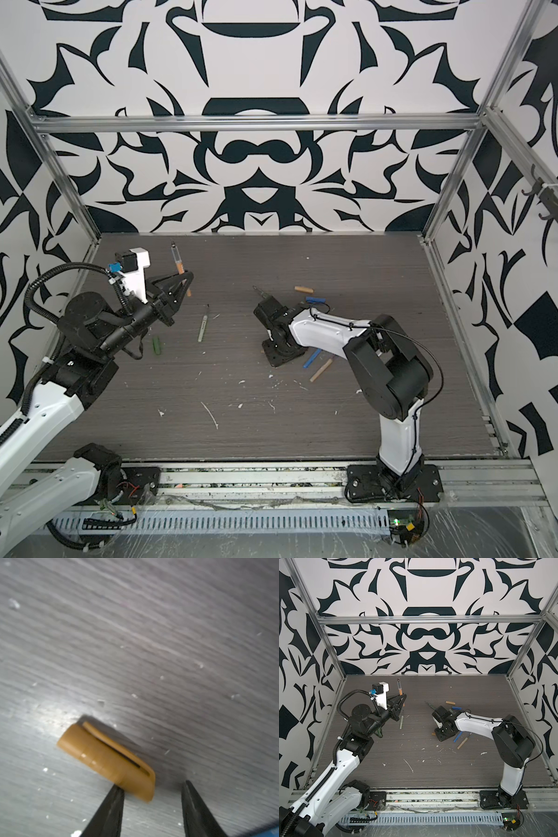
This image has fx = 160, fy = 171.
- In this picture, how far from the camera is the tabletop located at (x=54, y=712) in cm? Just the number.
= 9.1
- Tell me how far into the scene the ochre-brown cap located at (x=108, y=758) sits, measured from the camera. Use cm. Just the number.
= 8.7
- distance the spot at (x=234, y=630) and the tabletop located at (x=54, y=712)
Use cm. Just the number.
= 10.3
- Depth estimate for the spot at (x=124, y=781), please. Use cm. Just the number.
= 8.7
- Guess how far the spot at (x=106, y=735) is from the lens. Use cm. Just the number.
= 9.1
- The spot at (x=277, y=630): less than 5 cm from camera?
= no
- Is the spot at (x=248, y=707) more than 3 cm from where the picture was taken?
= yes
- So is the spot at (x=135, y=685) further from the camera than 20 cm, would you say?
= no
